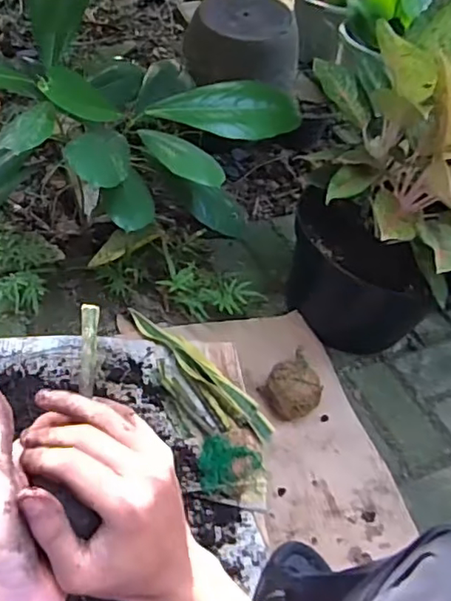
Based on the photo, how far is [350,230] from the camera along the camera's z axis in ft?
3.493

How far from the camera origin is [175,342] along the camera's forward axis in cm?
106.4

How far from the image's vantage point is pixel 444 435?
1117mm

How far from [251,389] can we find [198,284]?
0.731 ft

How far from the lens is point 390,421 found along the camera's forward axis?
1.103 metres

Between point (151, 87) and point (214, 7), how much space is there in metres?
0.403

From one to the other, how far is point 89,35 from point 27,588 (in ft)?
6.345

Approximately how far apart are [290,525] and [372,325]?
1.278ft

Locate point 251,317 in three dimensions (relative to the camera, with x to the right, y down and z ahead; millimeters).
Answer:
(42, 29, 1172)

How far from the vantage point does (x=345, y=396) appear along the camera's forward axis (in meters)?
1.101

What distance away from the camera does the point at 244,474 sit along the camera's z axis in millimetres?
942

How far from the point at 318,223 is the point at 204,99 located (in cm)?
31.6

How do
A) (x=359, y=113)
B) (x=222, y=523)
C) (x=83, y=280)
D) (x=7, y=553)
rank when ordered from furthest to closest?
(x=83, y=280)
(x=359, y=113)
(x=222, y=523)
(x=7, y=553)

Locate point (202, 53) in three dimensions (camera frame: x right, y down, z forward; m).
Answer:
(-0.059, -0.598, 1.325)

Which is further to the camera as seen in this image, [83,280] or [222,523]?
[83,280]

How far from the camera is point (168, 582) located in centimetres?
34.9

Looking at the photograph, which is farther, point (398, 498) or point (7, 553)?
point (398, 498)

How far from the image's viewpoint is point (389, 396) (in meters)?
1.138

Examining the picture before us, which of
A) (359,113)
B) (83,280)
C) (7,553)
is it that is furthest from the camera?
(83,280)

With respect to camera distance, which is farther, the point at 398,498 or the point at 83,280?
the point at 83,280

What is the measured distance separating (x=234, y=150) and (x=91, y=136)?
2.391 ft

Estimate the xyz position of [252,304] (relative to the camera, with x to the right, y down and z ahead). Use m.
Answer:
(0.044, 0.003, 1.182)

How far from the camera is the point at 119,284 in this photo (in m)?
1.125
